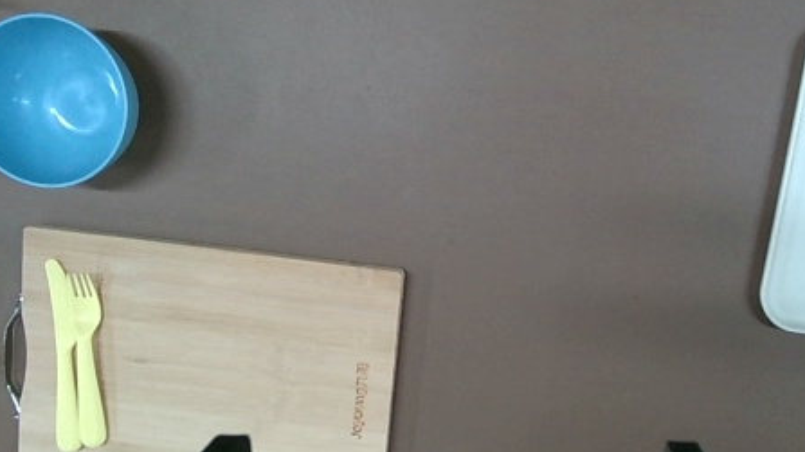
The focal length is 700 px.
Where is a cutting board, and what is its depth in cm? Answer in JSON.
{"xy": [271, 348], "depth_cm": 60.4}
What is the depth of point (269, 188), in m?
0.600
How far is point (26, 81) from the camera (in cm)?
56.6
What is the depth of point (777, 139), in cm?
59.0
